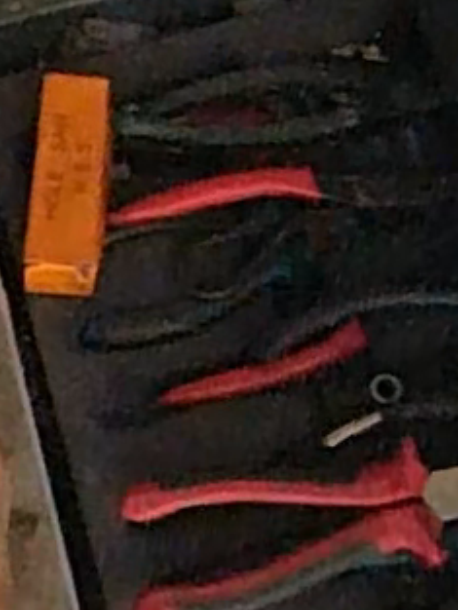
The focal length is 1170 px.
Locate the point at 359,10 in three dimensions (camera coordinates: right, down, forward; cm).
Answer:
(5.5, -12.3, 48.4)

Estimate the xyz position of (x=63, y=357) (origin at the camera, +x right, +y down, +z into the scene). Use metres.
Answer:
(-0.062, 0.019, 0.441)

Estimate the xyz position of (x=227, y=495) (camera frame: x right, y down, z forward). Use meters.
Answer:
(-0.001, 0.063, 0.398)

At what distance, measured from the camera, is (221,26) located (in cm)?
49.7

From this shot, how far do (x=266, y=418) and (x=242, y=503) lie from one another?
4.1 centimetres

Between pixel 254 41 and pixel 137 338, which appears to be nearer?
pixel 137 338

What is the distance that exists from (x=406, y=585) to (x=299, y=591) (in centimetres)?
4.3

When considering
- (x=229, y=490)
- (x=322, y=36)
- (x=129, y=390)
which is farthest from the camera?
(x=322, y=36)

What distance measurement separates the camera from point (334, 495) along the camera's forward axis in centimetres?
39.9

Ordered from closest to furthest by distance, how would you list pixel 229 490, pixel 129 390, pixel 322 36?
pixel 229 490
pixel 129 390
pixel 322 36

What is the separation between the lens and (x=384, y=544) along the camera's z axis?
15.74 inches

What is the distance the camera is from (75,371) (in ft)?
1.440

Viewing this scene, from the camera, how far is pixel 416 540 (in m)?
0.399

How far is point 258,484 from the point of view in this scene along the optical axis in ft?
1.308

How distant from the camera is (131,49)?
1.629 ft

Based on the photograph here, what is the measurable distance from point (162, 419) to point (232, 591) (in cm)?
7.1

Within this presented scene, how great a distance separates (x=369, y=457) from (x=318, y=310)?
62 millimetres

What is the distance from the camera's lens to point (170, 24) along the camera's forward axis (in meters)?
0.499

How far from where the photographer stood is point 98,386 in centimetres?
43.7

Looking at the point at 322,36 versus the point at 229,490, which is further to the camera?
the point at 322,36

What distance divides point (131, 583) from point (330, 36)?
0.775 feet

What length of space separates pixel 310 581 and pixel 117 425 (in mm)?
90
